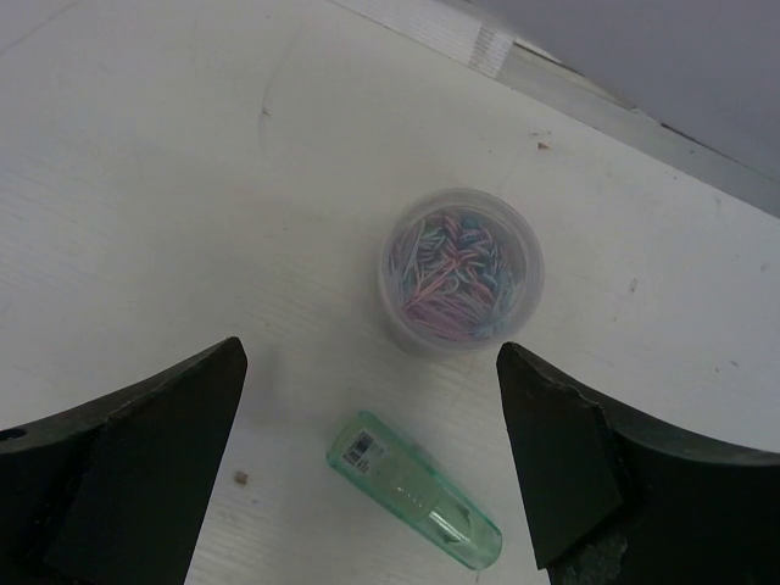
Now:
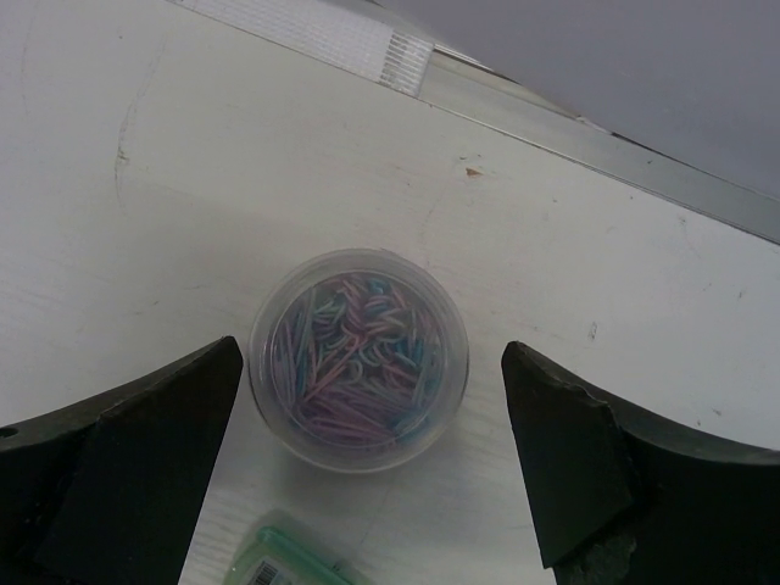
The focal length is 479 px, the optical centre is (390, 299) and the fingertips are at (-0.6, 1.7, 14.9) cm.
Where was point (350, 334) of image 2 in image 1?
[447, 258]
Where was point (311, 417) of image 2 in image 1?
[413, 319]
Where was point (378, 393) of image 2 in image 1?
[467, 303]
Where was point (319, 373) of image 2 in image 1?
[422, 285]
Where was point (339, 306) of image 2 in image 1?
[440, 236]
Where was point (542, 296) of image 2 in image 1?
[593, 253]
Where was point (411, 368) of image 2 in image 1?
[493, 288]
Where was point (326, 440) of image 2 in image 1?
[424, 335]
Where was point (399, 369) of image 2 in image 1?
[485, 287]
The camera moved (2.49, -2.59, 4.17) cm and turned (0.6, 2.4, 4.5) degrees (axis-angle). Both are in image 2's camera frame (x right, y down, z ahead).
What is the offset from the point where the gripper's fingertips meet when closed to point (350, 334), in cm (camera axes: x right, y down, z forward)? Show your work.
Same point in image 1: (447, 258)
Lens distortion: small
Without the rotation = (447, 258) rotated by (-0.6, -2.4, -4.5) degrees = (424, 260)
Shift in x = 424 - 350 = 74 px
Pixels from centre = 424 - 390 = 34 px
Depth = (focal length · move right - pixels from centre · move ahead) / shift = (479 · 2.49 - 34 · 4.17) / 74 = (1192.71 - 141.78) / 74 = 1050.93 / 74 = 14.2 cm
Right of the camera = (x - centre x) · depth / focal length = (350 - 390) · 14.2 / 479 = -1.2 cm
Down from the camera = (y - centre y) · depth / focal length = (334 - 299) · 14.2 / 479 = 1.0 cm
From the fingertips = (right, down, depth) - fingertips = (-1.2, 1.0, 14.2) - (-0.6, 1.7, 14.9) = (-0.6, -0.7, -0.7) cm
Would closing now pinch that exact spot? yes
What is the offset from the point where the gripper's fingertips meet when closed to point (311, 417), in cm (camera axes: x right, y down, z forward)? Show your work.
Same point in image 1: (413, 319)
Lens distortion: small
Without the rotation = (413, 319) rotated by (-0.6, -2.4, -4.5) degrees = (395, 323)
Shift in y = 323 - 417 = -94 px
Pixels from centre = 323 - 299 = 24 px
Depth = (focal length · move down - pixels from centre · move ahead) / shift = (479 · (-2.59) - 24 · 4.17) / (-94) = (-1240.61 - 100.08) / (-94) = -1340.69 / (-94) = 14.3 cm
Right of the camera = (x - centre x) · depth / focal length = (311 - 390) · 14.3 / 479 = -2.4 cm
Down from the camera = (y - centre y) · depth / focal length = (417 - 299) · 14.3 / 479 = 3.5 cm
From the fingertips = (right, down, depth) - fingertips = (-2.4, 3.5, 14.3) - (-0.6, 1.7, 14.9) = (-1.8, 1.8, -0.6) cm
Would closing now pinch that exact spot? yes
